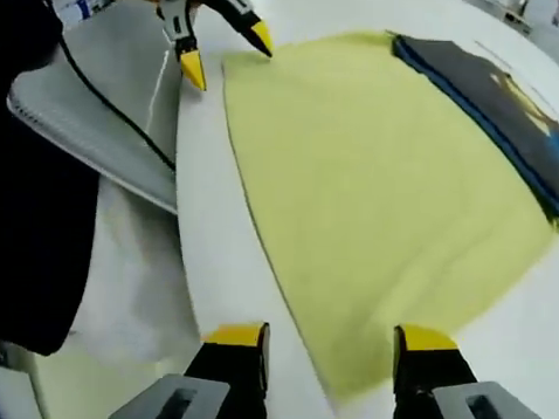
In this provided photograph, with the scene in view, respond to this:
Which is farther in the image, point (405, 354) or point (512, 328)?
point (512, 328)

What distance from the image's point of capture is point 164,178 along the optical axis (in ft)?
0.65

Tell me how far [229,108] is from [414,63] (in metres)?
0.23

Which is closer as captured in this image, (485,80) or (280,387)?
(280,387)

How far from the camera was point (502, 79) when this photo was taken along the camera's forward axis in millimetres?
226

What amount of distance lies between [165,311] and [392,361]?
0.616ft

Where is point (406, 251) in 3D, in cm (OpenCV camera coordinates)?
(7.7, 2.6, 13.6)

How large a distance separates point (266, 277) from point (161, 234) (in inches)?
5.17

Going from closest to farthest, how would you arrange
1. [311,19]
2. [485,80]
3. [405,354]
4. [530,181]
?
[405,354] < [530,181] < [485,80] < [311,19]

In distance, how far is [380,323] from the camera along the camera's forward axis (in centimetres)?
11.9

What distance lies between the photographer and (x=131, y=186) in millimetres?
167

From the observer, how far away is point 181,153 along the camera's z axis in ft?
0.68

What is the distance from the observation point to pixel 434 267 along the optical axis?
128mm

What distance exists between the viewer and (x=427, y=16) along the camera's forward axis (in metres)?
0.37

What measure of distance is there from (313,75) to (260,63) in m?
0.07

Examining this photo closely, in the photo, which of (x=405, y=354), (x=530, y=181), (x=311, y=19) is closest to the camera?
(x=405, y=354)

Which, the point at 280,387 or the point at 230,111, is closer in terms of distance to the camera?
the point at 280,387

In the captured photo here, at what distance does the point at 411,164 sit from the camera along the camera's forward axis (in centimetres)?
16.7

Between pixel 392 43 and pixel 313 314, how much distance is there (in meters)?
0.35

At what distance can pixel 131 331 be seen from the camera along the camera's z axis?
0.17 meters

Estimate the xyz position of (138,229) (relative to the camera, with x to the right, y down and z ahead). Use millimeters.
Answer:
(-132, 18, 203)

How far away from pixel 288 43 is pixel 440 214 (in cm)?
29.2

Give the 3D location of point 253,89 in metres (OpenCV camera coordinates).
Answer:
(-0.031, -0.122, 0.234)
